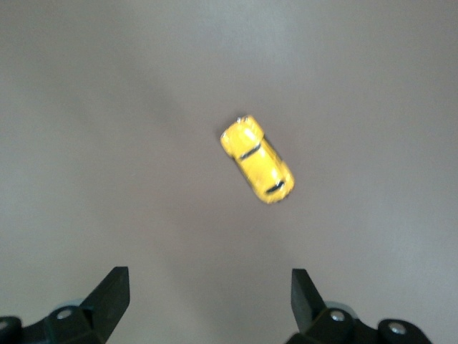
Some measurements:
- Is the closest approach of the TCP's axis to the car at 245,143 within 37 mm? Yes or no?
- no
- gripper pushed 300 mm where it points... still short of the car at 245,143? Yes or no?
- no
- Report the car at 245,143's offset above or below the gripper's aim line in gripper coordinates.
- up: 75 mm
